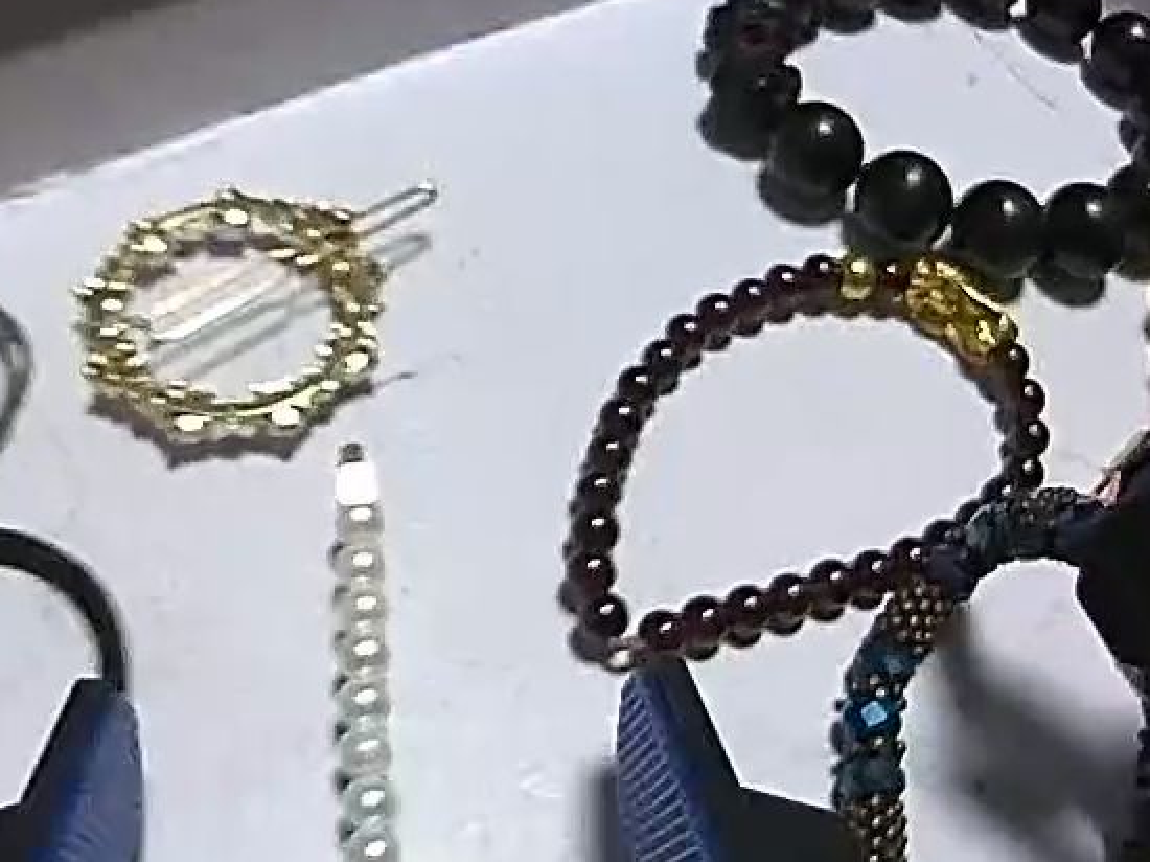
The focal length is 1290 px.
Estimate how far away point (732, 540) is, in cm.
15.2
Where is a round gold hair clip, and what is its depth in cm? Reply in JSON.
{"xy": [320, 247], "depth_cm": 17.4}
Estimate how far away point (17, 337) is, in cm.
16.7
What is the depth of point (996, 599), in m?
0.15
